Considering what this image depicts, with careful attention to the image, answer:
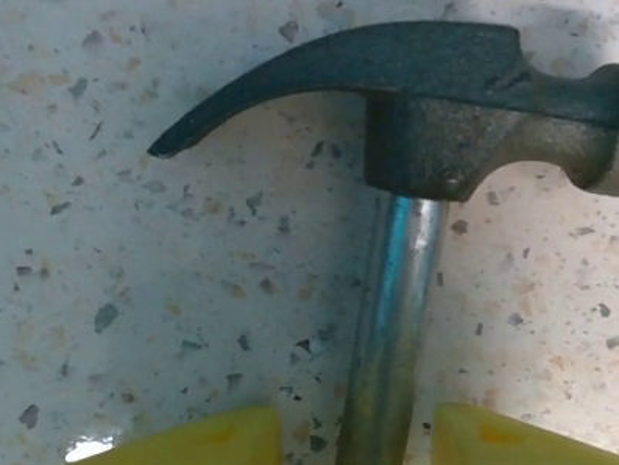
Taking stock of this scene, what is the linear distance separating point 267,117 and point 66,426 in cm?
5.4

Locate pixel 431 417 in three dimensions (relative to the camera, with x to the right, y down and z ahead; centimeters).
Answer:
(1.9, 2.9, 9.5)

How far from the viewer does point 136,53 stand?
85 mm

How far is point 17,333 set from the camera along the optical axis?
0.09 m

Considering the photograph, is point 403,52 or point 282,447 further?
point 282,447

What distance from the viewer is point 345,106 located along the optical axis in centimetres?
8.7

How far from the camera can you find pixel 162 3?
0.08 metres

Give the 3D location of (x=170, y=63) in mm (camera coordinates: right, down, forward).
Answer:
(-19, -24, 85)

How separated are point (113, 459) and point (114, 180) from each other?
37 mm

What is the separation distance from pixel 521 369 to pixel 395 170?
42mm

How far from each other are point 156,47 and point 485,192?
2.05 inches

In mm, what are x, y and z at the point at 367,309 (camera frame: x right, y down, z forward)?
(8, 11, 84)

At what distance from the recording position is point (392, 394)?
0.09 metres

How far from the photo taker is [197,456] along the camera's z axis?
0.07 m

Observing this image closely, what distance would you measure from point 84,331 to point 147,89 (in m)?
0.04

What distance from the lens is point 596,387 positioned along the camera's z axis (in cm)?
9.6

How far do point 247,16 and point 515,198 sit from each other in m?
0.05

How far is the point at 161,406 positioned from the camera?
93 millimetres

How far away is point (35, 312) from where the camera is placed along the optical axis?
9.0 centimetres
